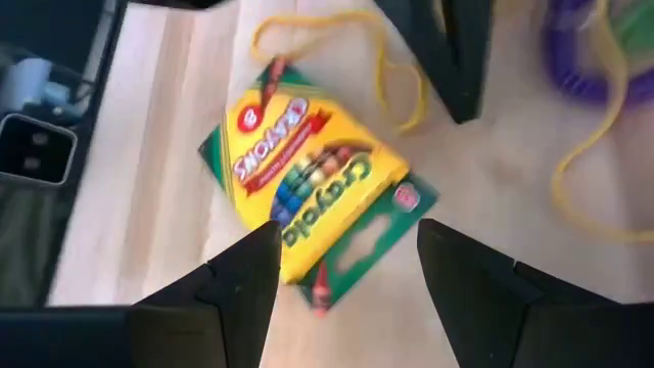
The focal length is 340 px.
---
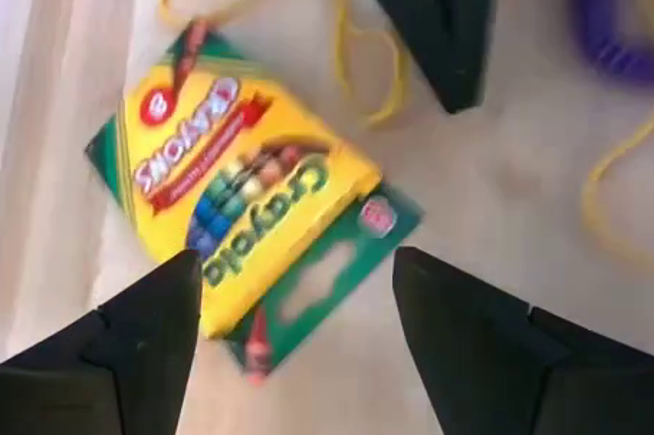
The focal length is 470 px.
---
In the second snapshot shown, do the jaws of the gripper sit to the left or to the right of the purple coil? left
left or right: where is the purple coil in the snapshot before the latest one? right
